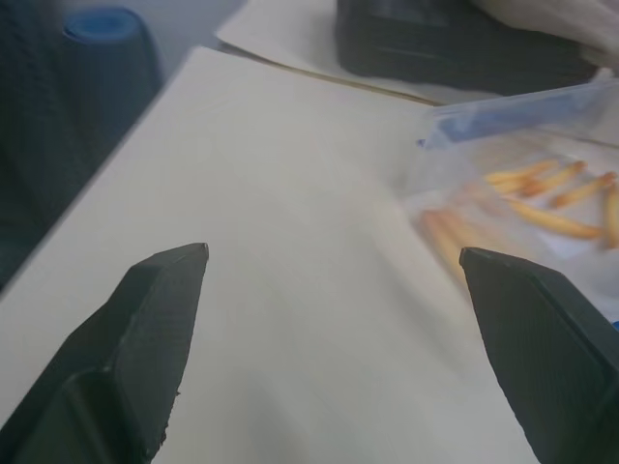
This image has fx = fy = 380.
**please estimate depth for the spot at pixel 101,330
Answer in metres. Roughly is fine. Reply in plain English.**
Depth: 0.06 m.

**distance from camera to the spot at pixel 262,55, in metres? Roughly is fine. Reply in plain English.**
Depth: 0.38 m.

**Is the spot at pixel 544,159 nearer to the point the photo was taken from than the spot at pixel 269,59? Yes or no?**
yes

